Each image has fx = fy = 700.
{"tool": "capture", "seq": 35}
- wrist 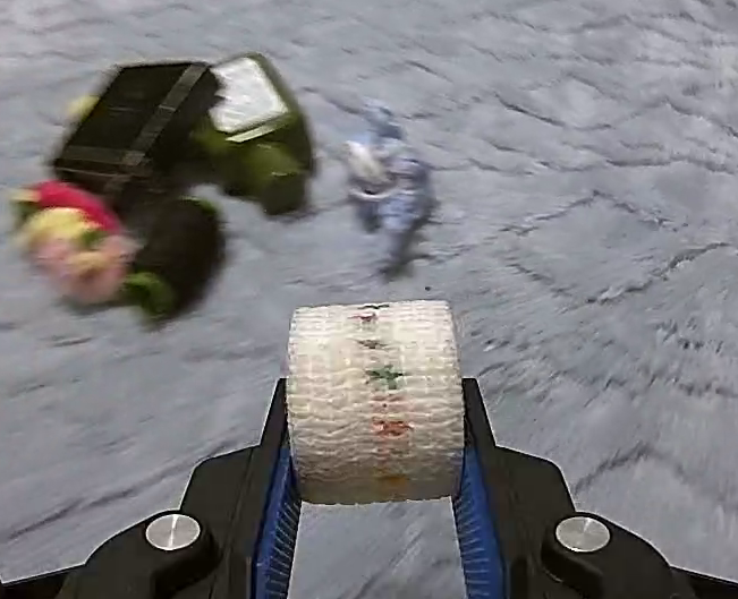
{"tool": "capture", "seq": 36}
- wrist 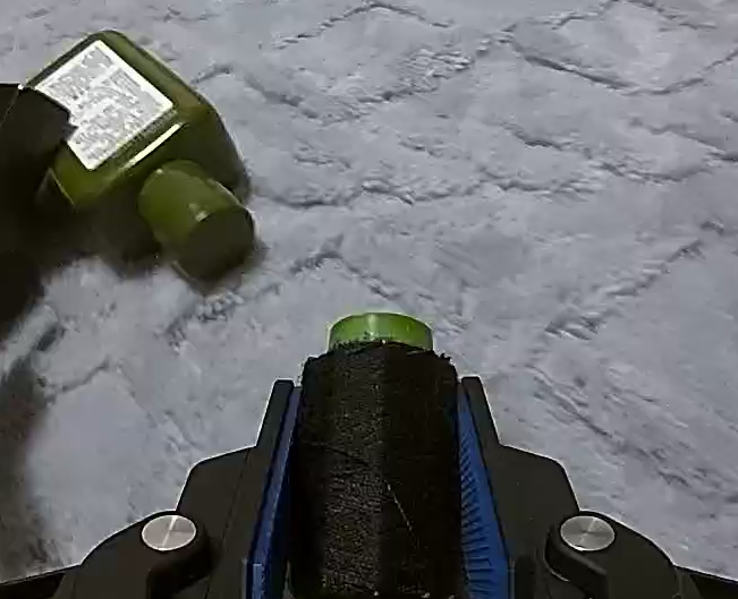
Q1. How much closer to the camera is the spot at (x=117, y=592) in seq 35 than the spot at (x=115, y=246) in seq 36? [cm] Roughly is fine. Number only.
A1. 12

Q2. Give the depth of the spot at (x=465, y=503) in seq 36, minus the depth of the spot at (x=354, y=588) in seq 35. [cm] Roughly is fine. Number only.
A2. -7

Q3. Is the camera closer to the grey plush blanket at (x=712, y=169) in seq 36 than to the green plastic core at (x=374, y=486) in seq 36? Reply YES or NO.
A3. NO

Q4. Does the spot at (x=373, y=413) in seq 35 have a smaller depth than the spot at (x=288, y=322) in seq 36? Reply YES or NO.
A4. YES

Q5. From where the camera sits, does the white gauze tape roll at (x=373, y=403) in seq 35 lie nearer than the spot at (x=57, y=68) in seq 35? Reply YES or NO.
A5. YES

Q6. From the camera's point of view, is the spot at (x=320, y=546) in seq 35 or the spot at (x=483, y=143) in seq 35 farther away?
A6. spot at (x=483, y=143) in seq 35

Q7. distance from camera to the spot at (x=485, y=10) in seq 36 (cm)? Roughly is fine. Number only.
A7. 23

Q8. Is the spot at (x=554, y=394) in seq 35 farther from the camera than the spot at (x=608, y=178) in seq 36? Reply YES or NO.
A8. YES

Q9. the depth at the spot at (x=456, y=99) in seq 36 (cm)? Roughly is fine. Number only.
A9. 20

